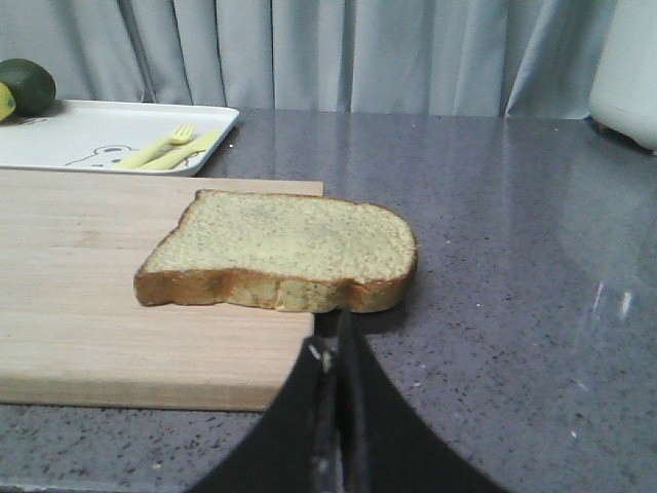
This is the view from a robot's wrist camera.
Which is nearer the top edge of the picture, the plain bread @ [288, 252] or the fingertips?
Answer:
the plain bread @ [288, 252]
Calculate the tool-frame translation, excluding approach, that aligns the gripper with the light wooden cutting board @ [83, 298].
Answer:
left: 0.126 m, then down: 0.050 m
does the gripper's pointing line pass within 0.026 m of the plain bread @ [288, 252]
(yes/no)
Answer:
no
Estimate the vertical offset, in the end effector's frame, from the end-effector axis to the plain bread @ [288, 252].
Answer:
down: 0.035 m
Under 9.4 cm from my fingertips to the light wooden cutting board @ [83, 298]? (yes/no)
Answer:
no
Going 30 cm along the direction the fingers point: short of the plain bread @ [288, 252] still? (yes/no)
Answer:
no
